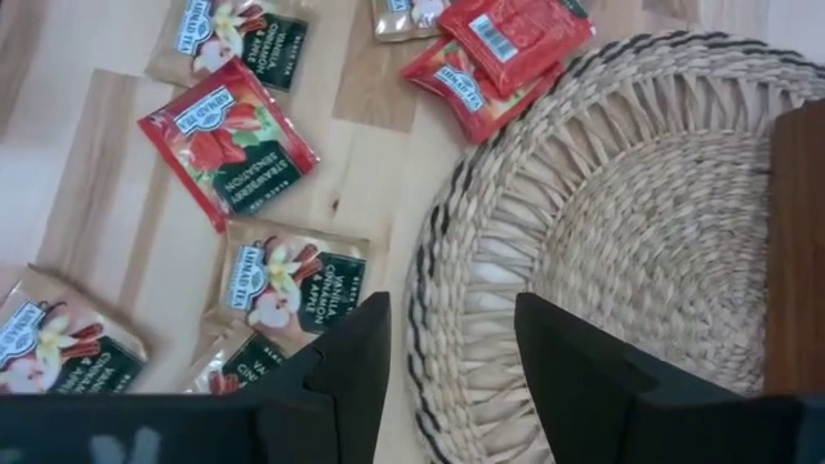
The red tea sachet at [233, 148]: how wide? around 6.3 cm
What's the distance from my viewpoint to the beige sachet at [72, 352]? around 20.1 cm
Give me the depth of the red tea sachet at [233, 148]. around 22.0 cm
